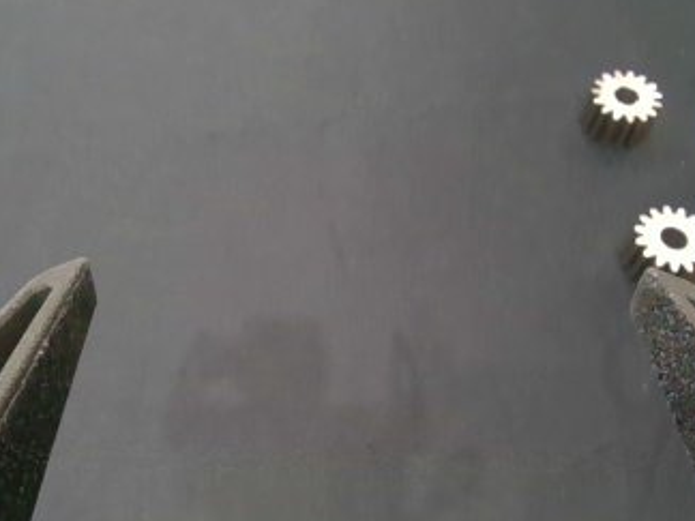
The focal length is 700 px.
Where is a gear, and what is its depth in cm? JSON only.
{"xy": [618, 114], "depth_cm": 41.9}
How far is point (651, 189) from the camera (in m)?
0.422
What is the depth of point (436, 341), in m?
0.380
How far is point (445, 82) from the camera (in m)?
0.464
